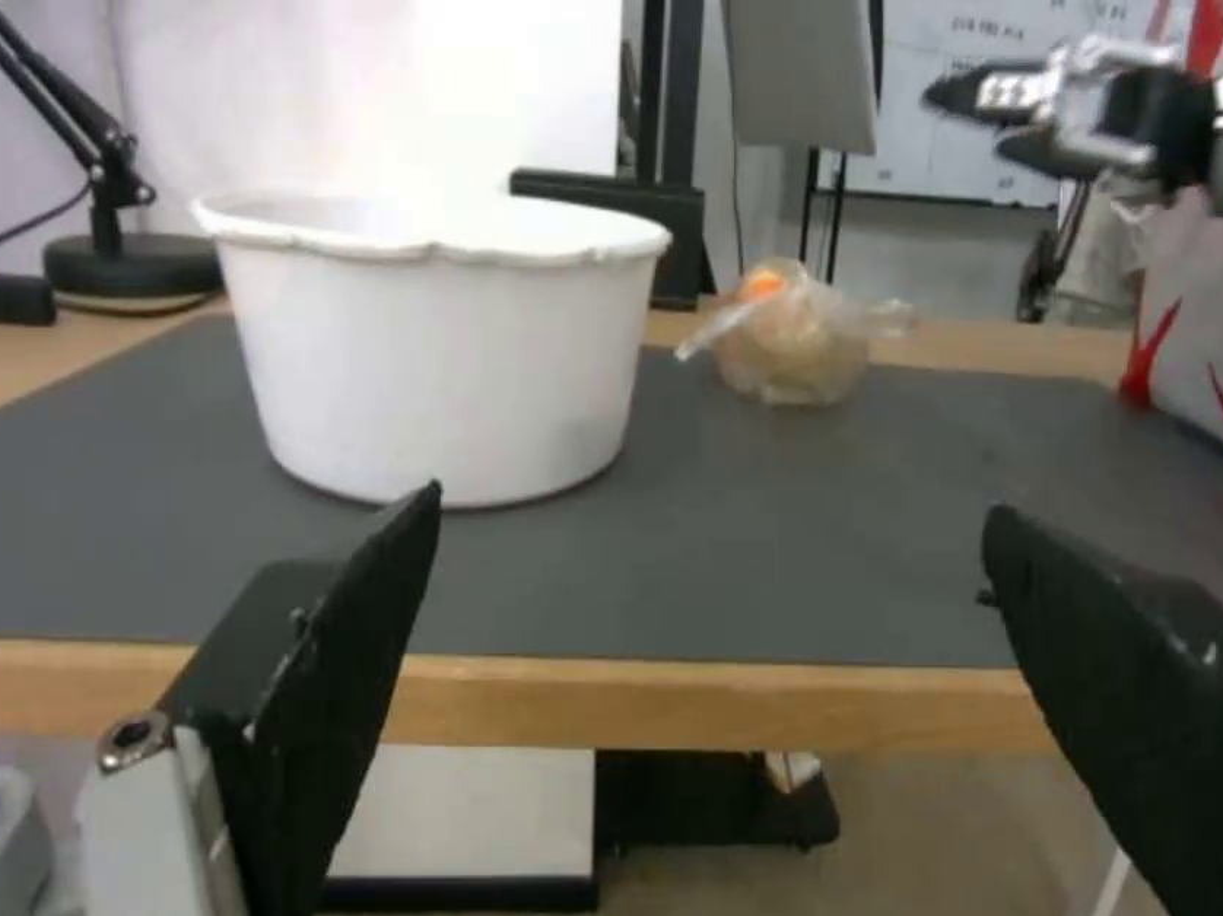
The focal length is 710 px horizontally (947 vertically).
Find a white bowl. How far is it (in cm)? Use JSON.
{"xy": [453, 340], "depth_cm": 28.1}
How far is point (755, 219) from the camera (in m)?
3.05
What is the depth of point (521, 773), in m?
1.11
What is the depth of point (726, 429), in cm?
44.0
